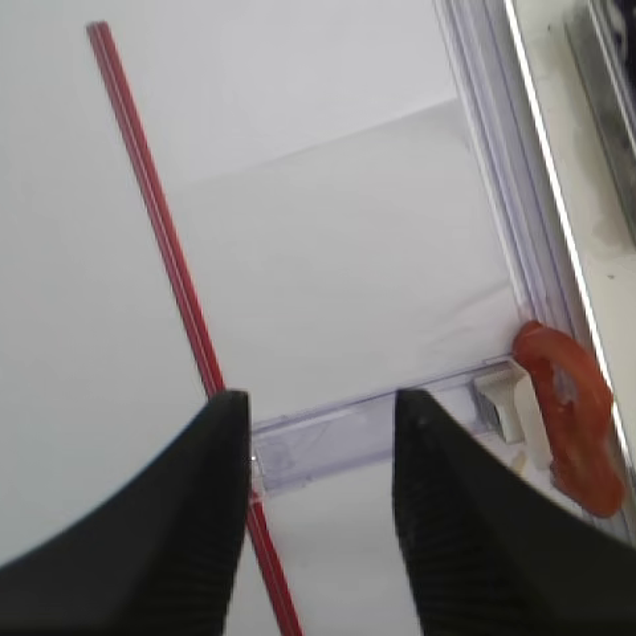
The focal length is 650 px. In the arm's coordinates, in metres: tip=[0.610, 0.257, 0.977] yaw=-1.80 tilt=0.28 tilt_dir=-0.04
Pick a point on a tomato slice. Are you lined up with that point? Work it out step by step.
Tomato slice: at (577, 424)
Spot straight below the gripper: (337, 301)
Error right in the picture ≈ 0.108 m
Error up in the picture ≈ -0.052 m
Picture right, in the arm's axes = (cos(yaw), sin(yaw)) = (cos(-1.80), sin(-1.80)) = (-0.227, -0.974)
Picture up, in the arm's axes = (-sin(yaw), cos(yaw)) = (0.974, -0.227)
Move = error right × picture right + error up × picture up = 0.108 × (-0.227, -0.974) + (-0.052) × (0.974, -0.227) = (-0.075, -0.093) m
Target = tip + move = (0.610, 0.257) + (-0.075, -0.093) = (0.535, 0.164) m
Distance to move = √((-0.075)² + (-0.093)²) = 0.119 m
Lined up (within 0.02 m)? 0.119 ≥ 0.02, so no
